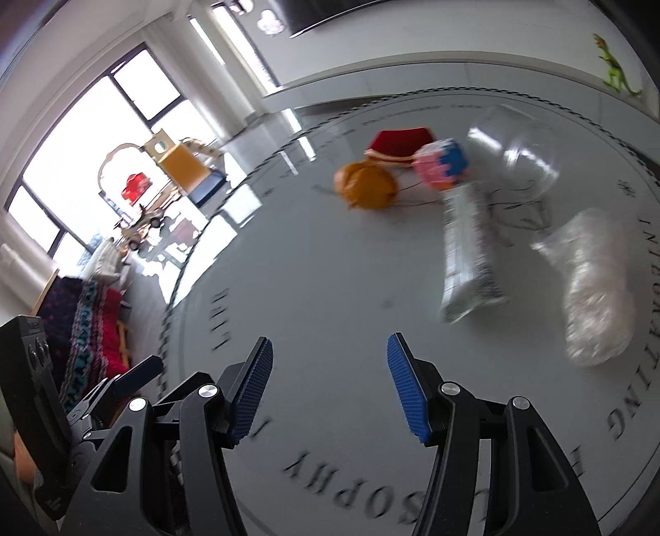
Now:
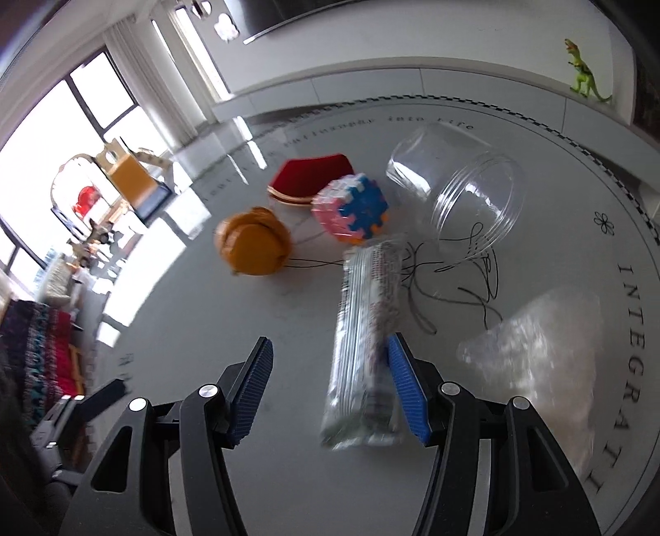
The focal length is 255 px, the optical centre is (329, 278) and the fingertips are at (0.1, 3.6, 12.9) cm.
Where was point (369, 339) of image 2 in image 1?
[476, 235]
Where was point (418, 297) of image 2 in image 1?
[496, 225]
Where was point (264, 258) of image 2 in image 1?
[379, 195]
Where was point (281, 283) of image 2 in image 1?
[390, 216]
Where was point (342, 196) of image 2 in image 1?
[440, 150]
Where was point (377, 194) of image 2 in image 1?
[460, 154]
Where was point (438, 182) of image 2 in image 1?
[505, 143]
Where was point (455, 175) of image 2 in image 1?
[516, 138]
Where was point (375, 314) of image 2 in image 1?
[477, 221]
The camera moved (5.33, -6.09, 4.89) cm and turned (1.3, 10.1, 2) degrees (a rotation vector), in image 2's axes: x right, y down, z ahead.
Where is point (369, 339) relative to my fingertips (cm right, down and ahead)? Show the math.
In image 1: (476, 235)
Lens distortion: too large to triangulate
Depth ~ 12.5 cm
Right of the camera = (x - centre x) * depth / focal length = (369 - 329) * 12.5 / 255 = 2.0 cm
Down from the camera = (y - centre y) * depth / focal length = (339 - 278) * 12.5 / 255 = 3.0 cm
From the fingertips = (right, down, depth) - fingertips = (2.0, 3.0, 12.5) - (0.1, 3.6, 12.9) = (1.9, -0.6, -0.4) cm
Would closing now pinch that exact spot? yes
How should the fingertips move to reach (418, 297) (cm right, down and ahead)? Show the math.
In image 1: (496, 225)
Lens distortion: too large to triangulate
Depth ~ 16.1 cm
Right of the camera ~ 5.9 cm
Down from the camera ~ 1.2 cm
From the fingertips = (right, down, depth) - fingertips = (5.9, 1.2, 16.1) - (0.1, 3.6, 12.9) = (5.8, -2.4, 3.2) cm
Would closing now pinch that exact spot? no
